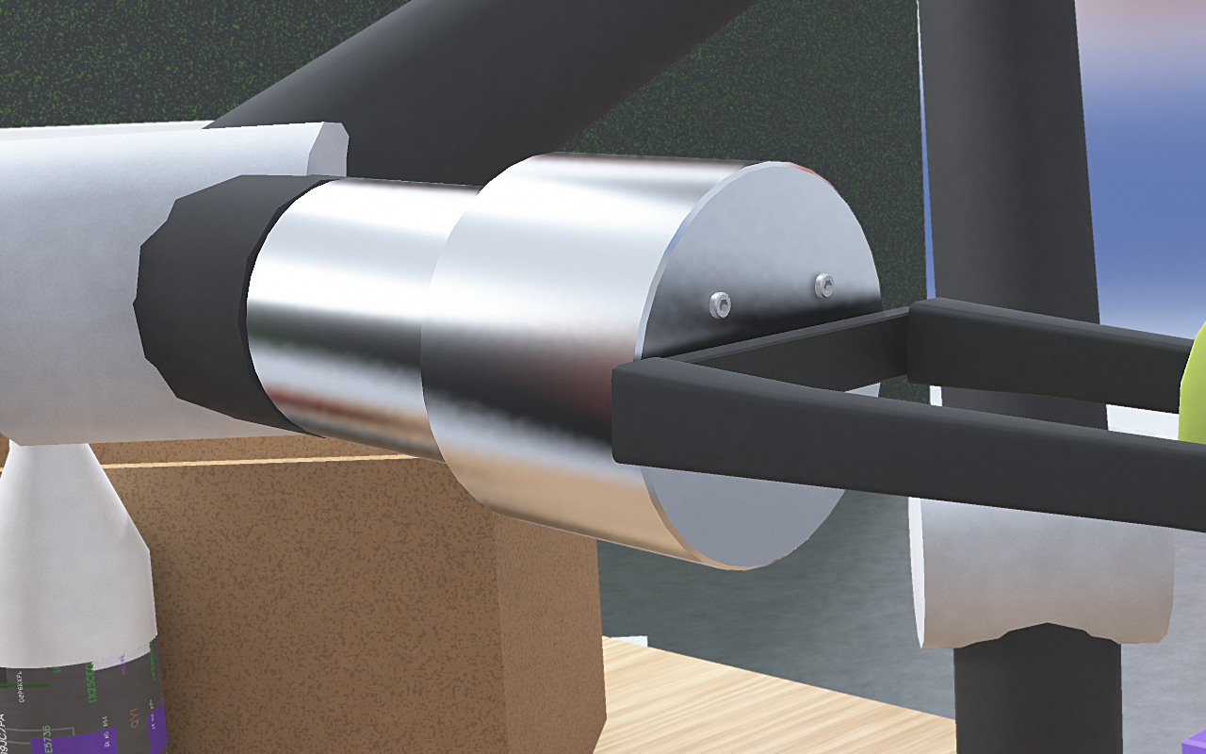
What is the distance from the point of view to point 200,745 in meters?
0.823

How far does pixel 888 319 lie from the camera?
0.375 m

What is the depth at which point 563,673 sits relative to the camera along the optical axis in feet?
3.144

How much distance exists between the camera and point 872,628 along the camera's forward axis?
153.72 inches

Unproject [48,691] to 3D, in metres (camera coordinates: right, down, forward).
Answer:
(-0.231, 0.131, 0.747)

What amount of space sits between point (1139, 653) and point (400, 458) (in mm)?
3097

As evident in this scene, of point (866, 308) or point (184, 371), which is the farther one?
point (184, 371)

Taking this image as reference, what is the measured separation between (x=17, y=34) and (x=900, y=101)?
9.913 ft

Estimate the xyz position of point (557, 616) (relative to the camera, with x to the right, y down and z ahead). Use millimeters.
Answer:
(-24, 126, 945)

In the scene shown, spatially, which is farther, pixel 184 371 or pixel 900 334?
pixel 184 371

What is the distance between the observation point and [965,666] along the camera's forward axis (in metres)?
0.705

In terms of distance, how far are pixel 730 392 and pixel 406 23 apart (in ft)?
0.892

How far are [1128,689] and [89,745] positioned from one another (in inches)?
115.51

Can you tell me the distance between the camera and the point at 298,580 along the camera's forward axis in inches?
31.72

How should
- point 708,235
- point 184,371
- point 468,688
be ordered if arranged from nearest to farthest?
point 708,235 < point 184,371 < point 468,688

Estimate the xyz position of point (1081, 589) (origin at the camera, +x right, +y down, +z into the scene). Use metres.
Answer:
(0.178, 0.079, 0.669)

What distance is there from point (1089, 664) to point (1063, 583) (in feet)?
0.128

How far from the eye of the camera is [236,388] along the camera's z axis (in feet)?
1.425

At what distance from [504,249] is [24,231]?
0.160 meters

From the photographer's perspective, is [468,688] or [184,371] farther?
[468,688]

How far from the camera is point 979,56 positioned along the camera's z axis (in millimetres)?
721

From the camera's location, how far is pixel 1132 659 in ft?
11.736

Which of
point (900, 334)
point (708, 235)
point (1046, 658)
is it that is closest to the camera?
point (708, 235)
